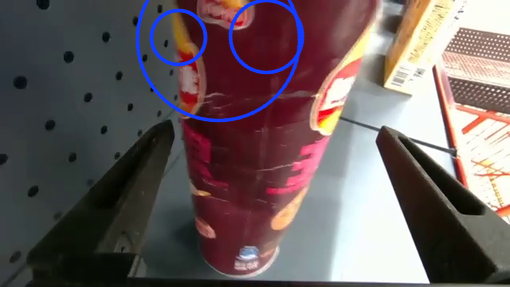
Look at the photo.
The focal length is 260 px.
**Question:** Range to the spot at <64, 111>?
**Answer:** 13.1 cm.

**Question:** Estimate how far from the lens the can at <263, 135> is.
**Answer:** 9.3 cm.

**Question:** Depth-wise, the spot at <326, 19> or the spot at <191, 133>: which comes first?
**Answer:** The spot at <326, 19>.

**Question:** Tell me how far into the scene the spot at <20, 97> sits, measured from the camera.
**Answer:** 10.9 cm.

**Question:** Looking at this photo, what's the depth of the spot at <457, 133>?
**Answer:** 31.1 cm.

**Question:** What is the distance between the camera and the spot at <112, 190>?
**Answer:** 8.3 cm.

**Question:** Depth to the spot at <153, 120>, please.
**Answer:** 20.8 cm.

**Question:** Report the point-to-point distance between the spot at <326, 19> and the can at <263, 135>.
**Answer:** 4.2 cm.

